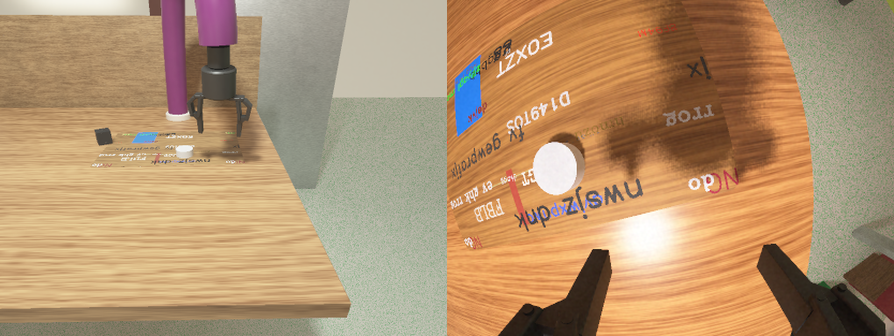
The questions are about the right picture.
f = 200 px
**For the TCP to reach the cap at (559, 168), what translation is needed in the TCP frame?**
Left: 9.4 centimetres, up: 3.3 centimetres, forward: 6.8 centimetres

